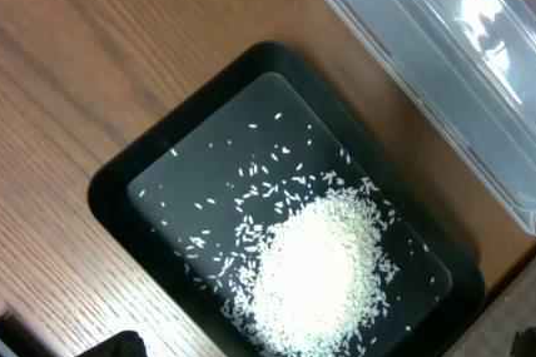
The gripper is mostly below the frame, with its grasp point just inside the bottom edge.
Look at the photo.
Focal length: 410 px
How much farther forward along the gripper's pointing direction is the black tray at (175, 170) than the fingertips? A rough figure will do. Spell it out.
twenty-three centimetres
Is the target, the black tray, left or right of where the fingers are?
left
